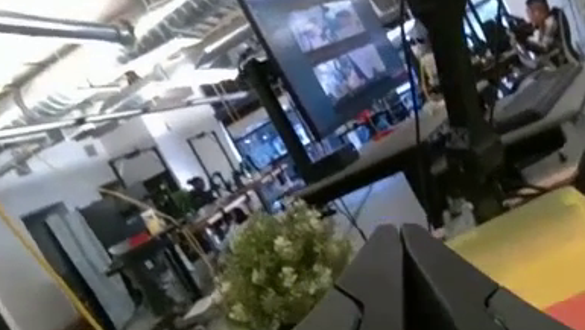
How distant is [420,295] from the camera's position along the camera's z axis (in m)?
0.081

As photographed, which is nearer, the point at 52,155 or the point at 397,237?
the point at 397,237

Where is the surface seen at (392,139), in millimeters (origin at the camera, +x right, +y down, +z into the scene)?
(276, -70, 1321)

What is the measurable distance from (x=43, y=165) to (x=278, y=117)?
179.28 inches

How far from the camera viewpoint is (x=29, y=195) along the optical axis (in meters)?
5.122

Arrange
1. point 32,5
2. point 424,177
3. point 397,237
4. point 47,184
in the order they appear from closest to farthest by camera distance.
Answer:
point 397,237 < point 424,177 < point 32,5 < point 47,184

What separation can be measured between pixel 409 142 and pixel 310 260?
0.709m

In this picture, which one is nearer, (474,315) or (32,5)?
(474,315)

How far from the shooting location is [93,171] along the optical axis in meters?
5.281

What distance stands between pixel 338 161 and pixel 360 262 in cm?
123.9

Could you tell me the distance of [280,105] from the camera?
4.475 ft

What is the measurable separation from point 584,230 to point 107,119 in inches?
209.78

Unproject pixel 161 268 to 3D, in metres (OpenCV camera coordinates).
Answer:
(-1.065, 0.856, 4.246)

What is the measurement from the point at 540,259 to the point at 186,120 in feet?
16.396

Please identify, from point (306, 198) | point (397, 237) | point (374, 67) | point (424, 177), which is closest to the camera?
point (397, 237)

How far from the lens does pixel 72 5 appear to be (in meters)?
4.207

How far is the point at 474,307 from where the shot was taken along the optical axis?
0.066m

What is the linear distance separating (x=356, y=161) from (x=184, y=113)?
4237 mm

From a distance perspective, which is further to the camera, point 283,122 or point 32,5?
point 32,5

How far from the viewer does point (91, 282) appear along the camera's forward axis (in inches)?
196.56

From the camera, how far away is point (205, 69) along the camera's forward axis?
17.417ft

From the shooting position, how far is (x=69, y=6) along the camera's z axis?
419.7cm

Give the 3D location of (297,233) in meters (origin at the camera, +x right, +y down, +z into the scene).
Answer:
(0.007, 0.079, 0.575)
